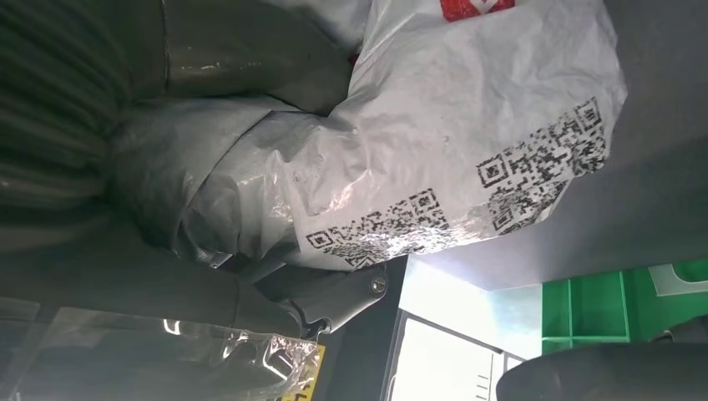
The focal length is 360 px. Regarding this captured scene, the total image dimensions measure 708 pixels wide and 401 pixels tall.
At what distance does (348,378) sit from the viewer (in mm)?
270

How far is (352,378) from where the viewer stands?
27.0 cm
